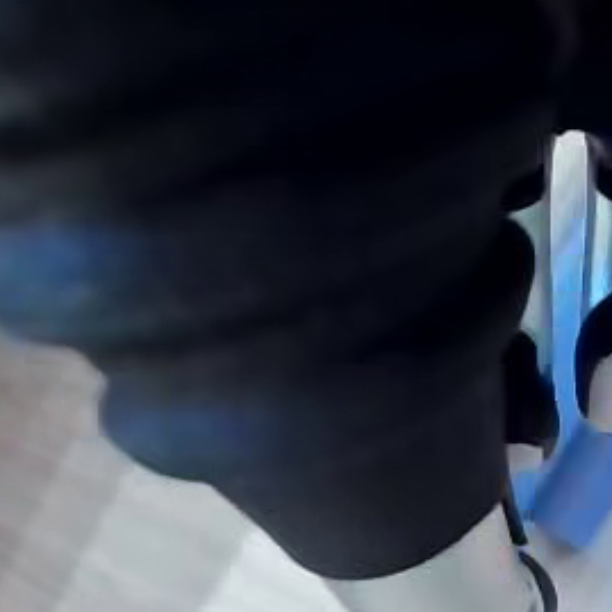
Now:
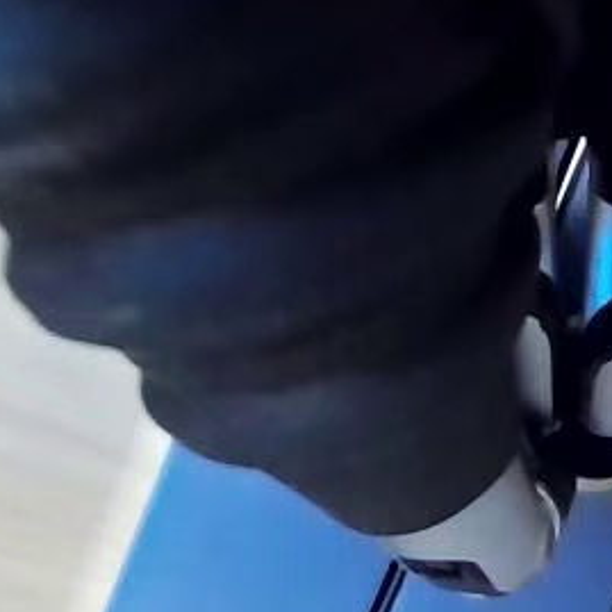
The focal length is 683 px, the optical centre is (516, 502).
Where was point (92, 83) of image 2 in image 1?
on the gripper
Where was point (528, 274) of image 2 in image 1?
on the gripper
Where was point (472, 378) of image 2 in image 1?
on the gripper
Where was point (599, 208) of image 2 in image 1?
on the gripper
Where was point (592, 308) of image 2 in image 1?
on the gripper
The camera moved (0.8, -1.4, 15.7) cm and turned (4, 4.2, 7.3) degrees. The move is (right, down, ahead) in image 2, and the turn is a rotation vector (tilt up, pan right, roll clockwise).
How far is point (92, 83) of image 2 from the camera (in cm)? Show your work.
In image 1: it moves with the camera, so can't triangulate
Depth by eye ≈ 4.1 cm
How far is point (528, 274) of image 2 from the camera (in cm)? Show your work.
In image 1: it moves with the camera, so can't triangulate
Depth by eye ≈ 7.2 cm
